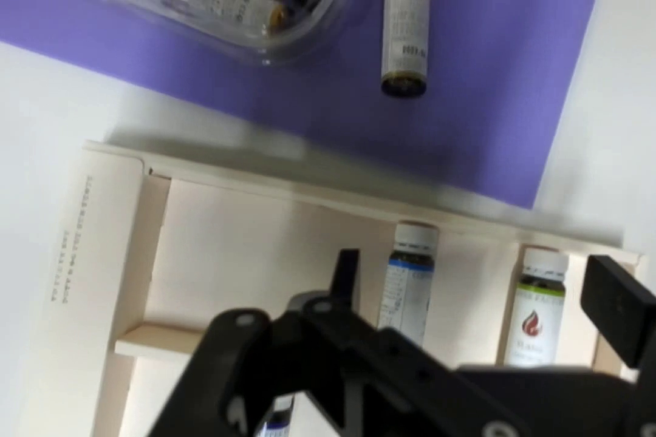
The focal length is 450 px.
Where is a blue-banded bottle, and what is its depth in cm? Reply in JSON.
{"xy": [408, 291], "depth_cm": 21.8}
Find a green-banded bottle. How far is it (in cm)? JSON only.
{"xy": [536, 321], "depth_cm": 21.9}
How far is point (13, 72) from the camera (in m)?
0.245
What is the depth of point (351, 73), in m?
0.247
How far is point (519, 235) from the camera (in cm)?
23.0
